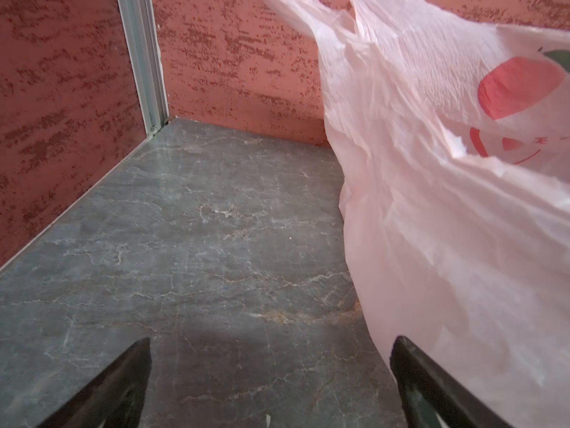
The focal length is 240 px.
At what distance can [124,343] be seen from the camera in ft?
0.56

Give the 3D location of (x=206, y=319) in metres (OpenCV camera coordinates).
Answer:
(-0.064, 0.079, 0.193)

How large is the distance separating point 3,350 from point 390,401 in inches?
10.58

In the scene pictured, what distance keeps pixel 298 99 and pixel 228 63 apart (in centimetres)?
12.6

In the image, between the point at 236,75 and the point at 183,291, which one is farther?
the point at 236,75

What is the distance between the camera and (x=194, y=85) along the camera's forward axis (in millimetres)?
419

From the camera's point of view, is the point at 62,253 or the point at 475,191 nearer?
the point at 475,191

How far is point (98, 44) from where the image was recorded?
308 millimetres

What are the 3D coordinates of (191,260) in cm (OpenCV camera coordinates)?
(-9.0, 4.2, 22.8)

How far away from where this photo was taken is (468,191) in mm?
97

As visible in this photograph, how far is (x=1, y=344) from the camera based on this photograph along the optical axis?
0.512 feet

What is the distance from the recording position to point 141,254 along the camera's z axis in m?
0.22

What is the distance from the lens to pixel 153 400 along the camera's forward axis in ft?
0.50

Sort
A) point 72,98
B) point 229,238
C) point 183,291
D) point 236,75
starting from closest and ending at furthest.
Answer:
point 183,291 → point 229,238 → point 72,98 → point 236,75

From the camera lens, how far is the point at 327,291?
0.23 metres

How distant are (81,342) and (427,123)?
0.25m

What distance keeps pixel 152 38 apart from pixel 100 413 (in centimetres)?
46.0

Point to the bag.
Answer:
(452, 229)
